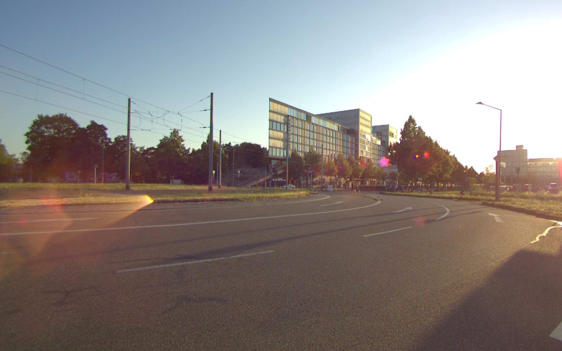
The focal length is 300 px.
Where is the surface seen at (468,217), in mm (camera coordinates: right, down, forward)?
(7741, 1687, 12291)

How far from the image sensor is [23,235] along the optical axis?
686 cm

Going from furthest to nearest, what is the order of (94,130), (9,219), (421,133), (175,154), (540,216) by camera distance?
(94,130)
(175,154)
(421,133)
(540,216)
(9,219)

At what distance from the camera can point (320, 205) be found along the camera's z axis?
15837 millimetres

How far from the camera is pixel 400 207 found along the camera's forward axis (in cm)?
1629

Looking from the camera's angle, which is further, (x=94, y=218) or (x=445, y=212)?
(x=445, y=212)

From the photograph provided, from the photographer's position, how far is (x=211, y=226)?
8676 mm

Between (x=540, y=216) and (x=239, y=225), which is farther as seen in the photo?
(x=540, y=216)

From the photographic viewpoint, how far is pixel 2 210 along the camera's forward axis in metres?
10.5

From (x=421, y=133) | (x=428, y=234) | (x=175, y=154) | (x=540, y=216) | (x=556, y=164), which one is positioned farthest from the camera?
(x=175, y=154)

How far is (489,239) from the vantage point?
7.81 metres

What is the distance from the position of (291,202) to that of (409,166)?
50.4 metres

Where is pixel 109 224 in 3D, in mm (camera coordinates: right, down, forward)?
(-4726, 1307, 8390)

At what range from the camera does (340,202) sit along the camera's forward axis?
17.7 m

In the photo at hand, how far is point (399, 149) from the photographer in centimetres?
5811

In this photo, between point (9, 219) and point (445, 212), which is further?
point (445, 212)

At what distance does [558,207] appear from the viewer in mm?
17025

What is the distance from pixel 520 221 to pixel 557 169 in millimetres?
9409

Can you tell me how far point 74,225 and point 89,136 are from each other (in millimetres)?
80828

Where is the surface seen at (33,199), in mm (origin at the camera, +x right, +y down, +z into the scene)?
(-11495, 1091, 14183)

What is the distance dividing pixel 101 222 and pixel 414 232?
8989mm

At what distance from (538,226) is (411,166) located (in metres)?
53.2

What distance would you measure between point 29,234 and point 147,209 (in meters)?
5.23
